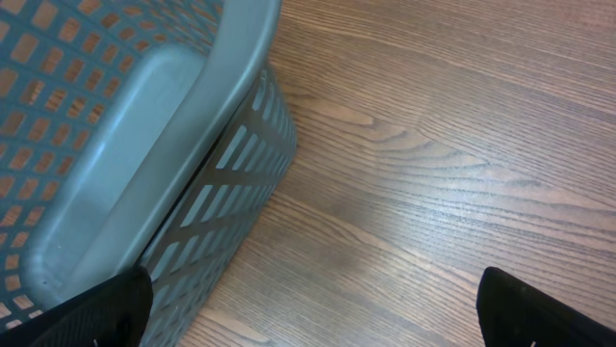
[request] Determine whether the grey plastic basket seen at x=148, y=129 is positioned to the right of the gripper in the frame. Write 1 for yes and 0 for no.
[reply] 0
[request] how far do the fingers have to go forward to get to the grey plastic basket seen at x=148, y=129
Tell me briefly.
[reply] Approx. 307 mm.
